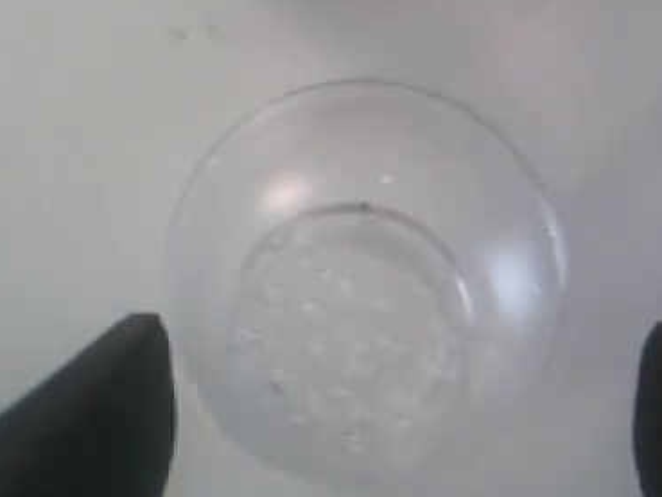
How far does the camera sit from point (131, 13)? (in centimetres) -> 20.9 centimetres
Tell me how far into the scene the cap at pixel (368, 280) sits, measured from the camera. (in centimetres) -> 21.3 centimetres
How far does point (616, 377) lie from the point of view of this shot? (in centimetres) -> 21.2 centimetres
What distance separates point (2, 146) from the camera? (in centimetres) -> 21.7 centimetres
How far apart, point to point, are point (616, 377) and the cap at pixel (368, 280)? (in centimetres) -> 6.4 centimetres
